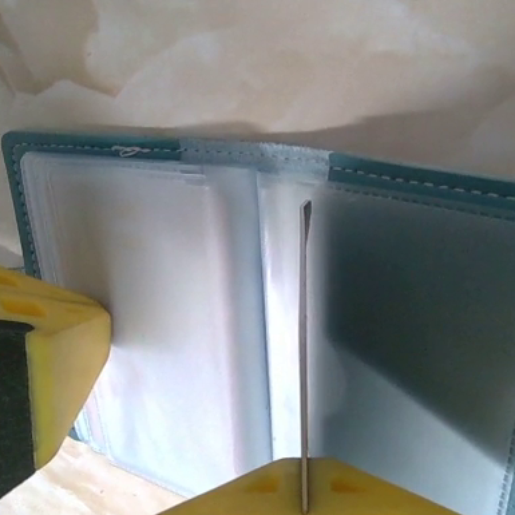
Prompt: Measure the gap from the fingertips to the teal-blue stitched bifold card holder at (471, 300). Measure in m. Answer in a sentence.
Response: Distance is 0.049 meters.

